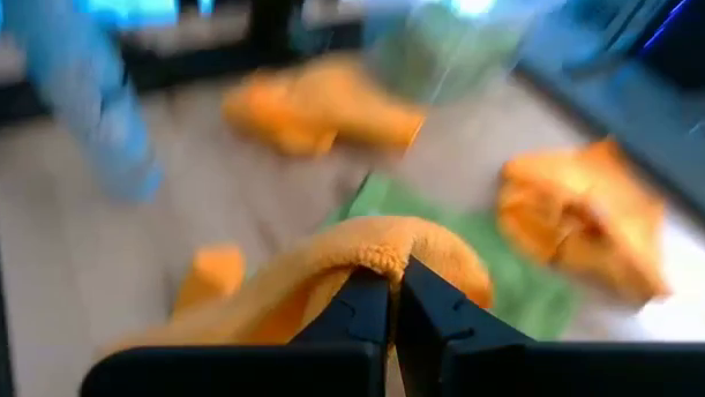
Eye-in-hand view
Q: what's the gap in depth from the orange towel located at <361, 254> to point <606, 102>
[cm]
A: 209.9
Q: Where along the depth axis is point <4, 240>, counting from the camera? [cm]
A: 35.6
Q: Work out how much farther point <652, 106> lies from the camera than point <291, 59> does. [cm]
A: 166.9
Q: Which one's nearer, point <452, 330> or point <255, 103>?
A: point <452, 330>
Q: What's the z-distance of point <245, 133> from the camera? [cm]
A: 48.2
